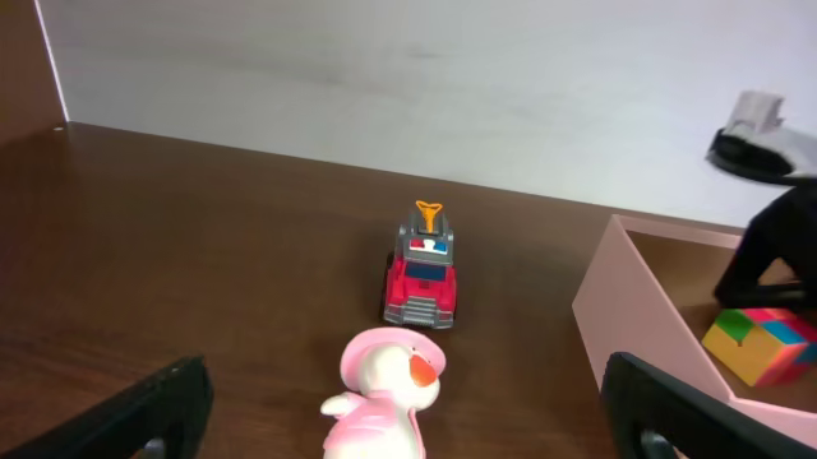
(1) If this photo were printed across a two-page spread, which page would the cube located at [761, 339] be on, right or left?
Solution: Right.
(2) From the camera's view, is it untrue that the cube located at [761, 339] is not to the left of the truck located at [418, 305]?
Solution: No.
